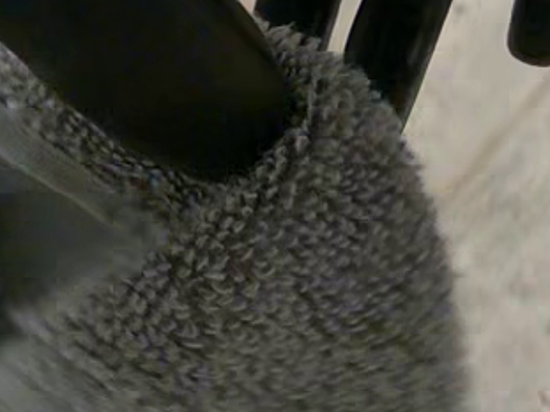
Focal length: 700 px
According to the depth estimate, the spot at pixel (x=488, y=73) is 694 mm from the camera.
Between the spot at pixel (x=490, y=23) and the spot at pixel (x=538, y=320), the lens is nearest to the spot at pixel (x=538, y=320).
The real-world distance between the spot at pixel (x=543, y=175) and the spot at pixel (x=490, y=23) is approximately 197 mm.
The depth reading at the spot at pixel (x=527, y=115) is 655 mm.
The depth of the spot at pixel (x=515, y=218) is 606 mm.
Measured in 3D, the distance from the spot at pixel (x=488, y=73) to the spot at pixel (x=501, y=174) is 121 mm.
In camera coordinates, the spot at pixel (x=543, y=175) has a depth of 618 mm.
